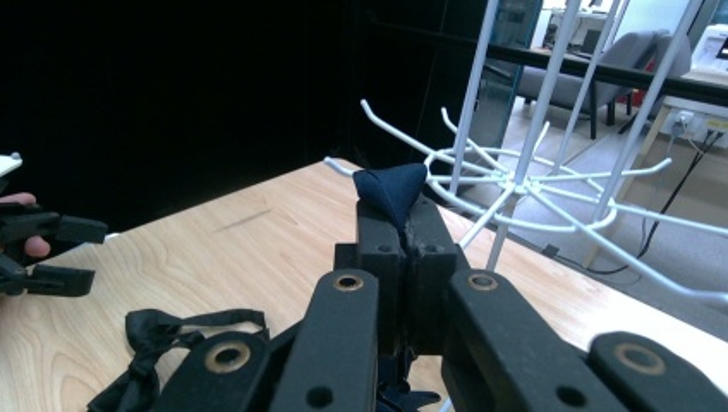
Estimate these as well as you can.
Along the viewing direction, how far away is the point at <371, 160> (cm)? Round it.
About 159 centimetres.
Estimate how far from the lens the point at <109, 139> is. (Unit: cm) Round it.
The camera is 98 centimetres from the point at <109, 139>.
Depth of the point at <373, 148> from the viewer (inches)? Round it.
Depth: 62 inches.
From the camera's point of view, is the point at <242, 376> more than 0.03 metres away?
Yes
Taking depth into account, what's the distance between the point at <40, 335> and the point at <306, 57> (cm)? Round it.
Around 120 centimetres, point to point.
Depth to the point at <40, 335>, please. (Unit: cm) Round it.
It's about 33 centimetres away.
